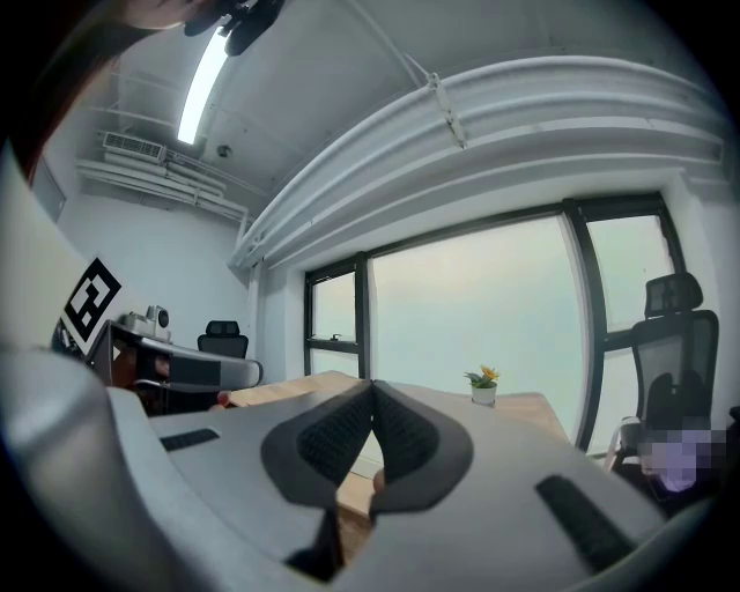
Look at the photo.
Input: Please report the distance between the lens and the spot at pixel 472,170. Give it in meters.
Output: 0.843 m
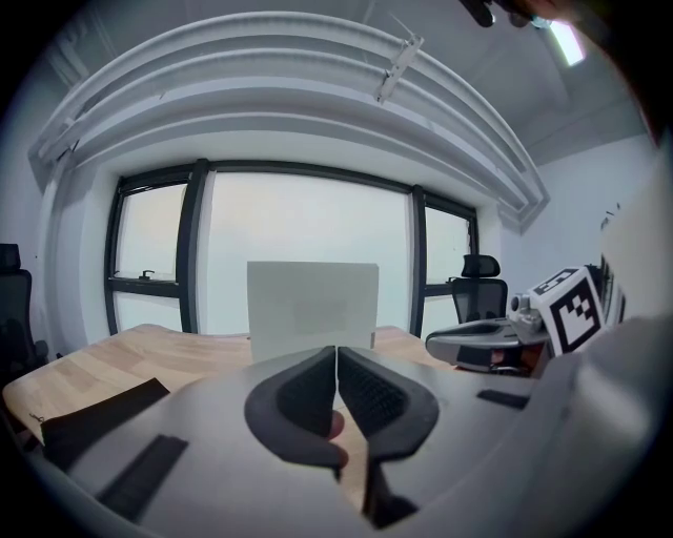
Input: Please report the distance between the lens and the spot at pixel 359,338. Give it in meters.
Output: 0.296 m
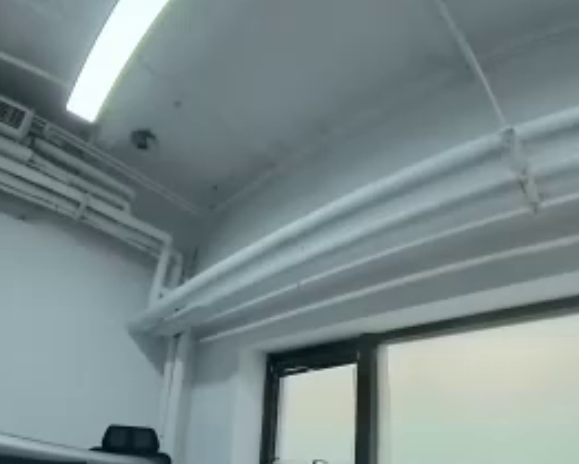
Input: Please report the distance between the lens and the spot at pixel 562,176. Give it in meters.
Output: 0.983 m
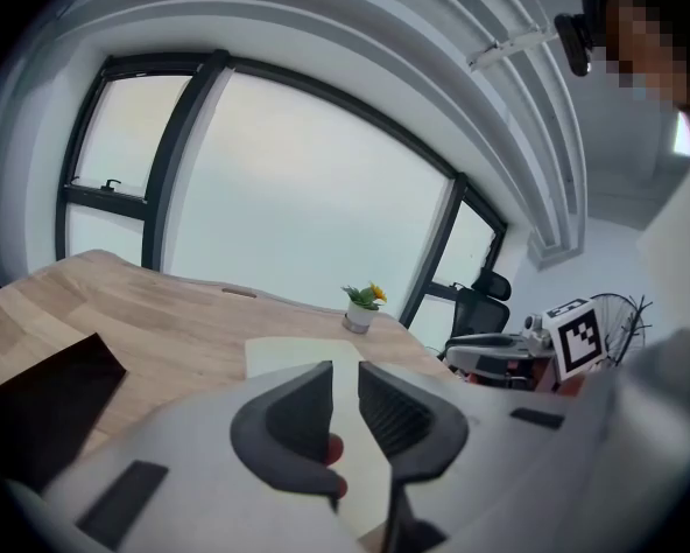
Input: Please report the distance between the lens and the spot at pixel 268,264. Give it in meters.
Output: 0.930 m
